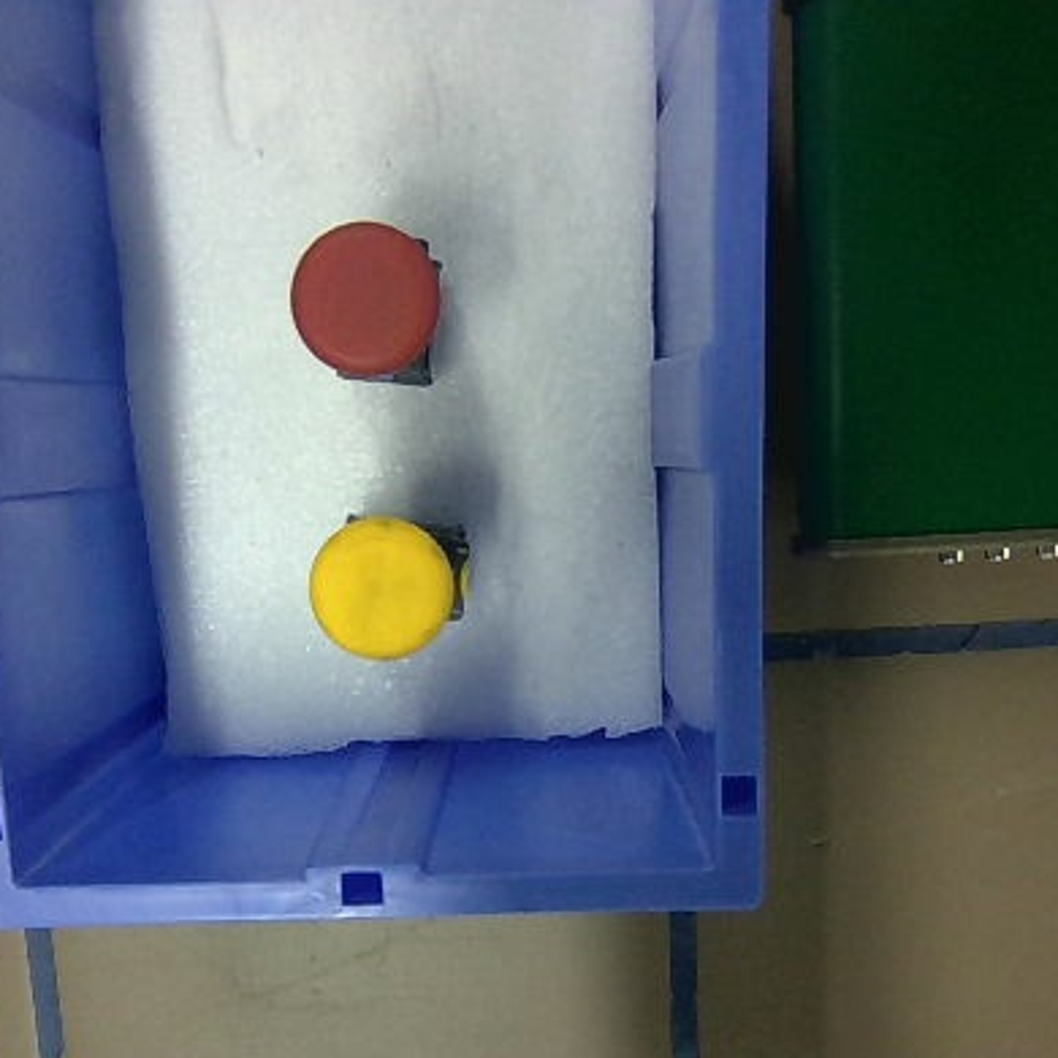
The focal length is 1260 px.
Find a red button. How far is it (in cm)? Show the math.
Position in the image: (364, 299)
Edge pixels: (366, 221), (366, 378)
Apparent size = 378 - 221 = 157 px
Real size: about 3.8 cm
Depth = focal length * real size / apparent size = 1260 * 3.8 / 157 = 30.5 cm
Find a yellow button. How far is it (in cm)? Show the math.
Position in the image: (383, 590)
Edge pixels: (330, 640), (436, 534)
Apparent size = sqrt((436 - 330)^2 + (640 - 534)^2) = 150 px
Real size: about 4.1 cm
Depth = focal length * real size / apparent size = 1260 * 4.1 / 150 = 34.4 cm
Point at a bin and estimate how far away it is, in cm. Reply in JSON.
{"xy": [23, 546], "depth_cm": 33.9}
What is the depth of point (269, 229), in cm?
38.6
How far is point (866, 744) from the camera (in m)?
0.448
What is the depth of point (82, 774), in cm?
36.5
